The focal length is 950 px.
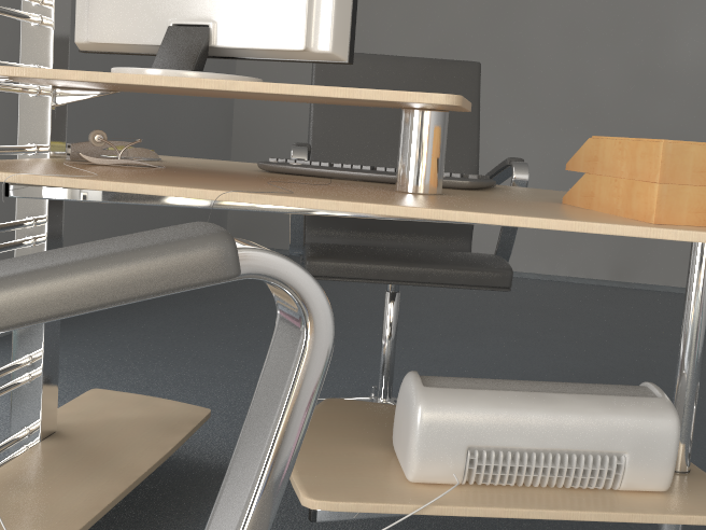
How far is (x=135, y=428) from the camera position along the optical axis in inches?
83.5

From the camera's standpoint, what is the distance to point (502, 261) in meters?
2.28

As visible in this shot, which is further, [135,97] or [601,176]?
[135,97]

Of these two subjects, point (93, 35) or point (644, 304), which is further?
point (644, 304)

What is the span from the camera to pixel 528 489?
1.54 metres

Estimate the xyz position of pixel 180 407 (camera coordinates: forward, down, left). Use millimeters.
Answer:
(2296, 343, 417)

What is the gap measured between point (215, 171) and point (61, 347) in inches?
69.1

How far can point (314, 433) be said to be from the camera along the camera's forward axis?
5.70 feet

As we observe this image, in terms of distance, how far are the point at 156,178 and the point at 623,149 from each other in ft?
2.37

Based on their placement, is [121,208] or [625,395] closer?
[625,395]

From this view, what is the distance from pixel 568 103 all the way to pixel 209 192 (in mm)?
4646

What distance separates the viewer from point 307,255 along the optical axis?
2.20 meters

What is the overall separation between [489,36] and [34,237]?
14.0 ft

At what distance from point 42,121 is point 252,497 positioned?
5.35 ft

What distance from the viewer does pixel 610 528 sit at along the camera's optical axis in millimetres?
2127

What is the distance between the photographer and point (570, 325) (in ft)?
14.5

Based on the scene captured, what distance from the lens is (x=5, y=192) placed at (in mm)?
1446

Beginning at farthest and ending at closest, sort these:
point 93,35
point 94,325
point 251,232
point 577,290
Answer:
1. point 251,232
2. point 577,290
3. point 94,325
4. point 93,35

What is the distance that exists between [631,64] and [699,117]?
500 mm

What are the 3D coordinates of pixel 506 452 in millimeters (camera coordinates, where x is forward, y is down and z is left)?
(1526, 298, -243)

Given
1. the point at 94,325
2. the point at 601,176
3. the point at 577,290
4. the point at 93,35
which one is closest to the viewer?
the point at 601,176

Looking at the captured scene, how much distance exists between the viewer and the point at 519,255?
19.2ft

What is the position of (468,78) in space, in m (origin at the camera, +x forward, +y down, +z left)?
(2.73, -0.53, -0.33)
